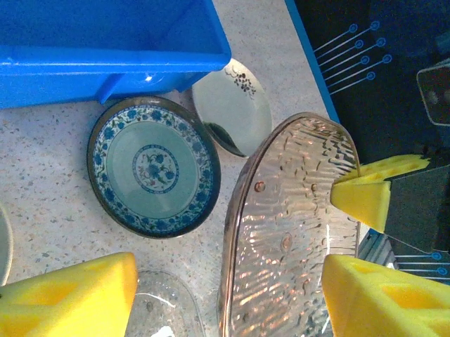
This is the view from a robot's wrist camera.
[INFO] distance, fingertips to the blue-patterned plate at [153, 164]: 214 mm.
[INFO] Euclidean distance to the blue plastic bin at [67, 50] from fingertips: 158 mm.
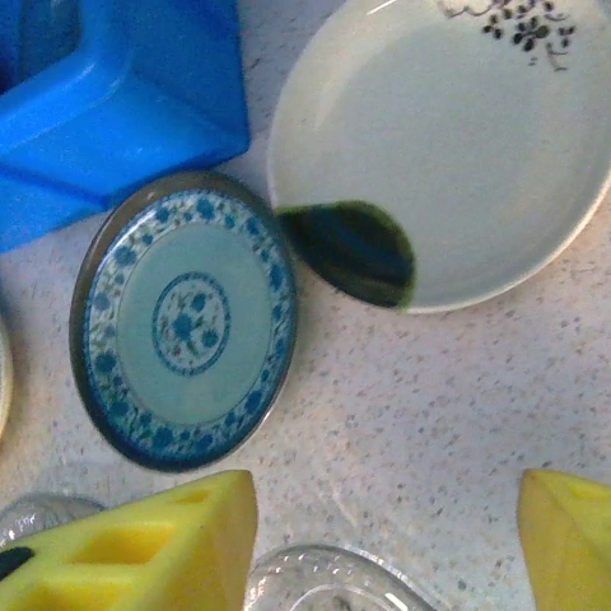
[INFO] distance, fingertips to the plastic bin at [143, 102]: 184 mm.
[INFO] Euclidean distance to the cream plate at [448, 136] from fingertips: 167 mm.
